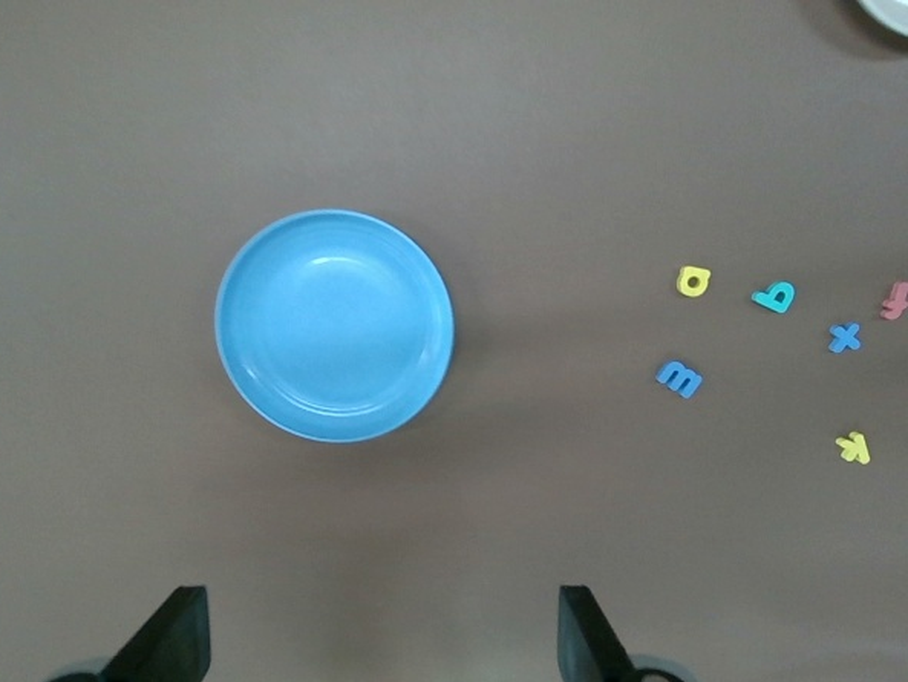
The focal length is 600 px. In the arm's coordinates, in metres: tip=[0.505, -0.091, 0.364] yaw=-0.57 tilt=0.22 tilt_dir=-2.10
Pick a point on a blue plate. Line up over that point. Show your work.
Blue plate: pixel (336, 325)
Where the gripper would land: (405, 320)
Gap right in the image ≈ -0.061 m
Gap up in the image ≈ -0.003 m
Image right, in the arm's axes = (cos(yaw), sin(yaw)) = (cos(-0.57), sin(-0.57)) = (0.842, -0.540)
Image up, in the arm's axes = (-sin(yaw), cos(yaw)) = (0.540, 0.842)
Move = gap right · image right + gap up · image up = -0.061 · (0.842, -0.540) + (-0.003) · (0.540, 0.842) = (-0.053, 0.030) m
Target = tip + move = (0.505, -0.091) + (-0.053, 0.030) = (0.452, -0.061) m
Distance to move = √((-0.053)² + 0.030²) = 0.061 m
Lined up before the move (within 0.02 m)? 0.061 ≥ 0.02, so no
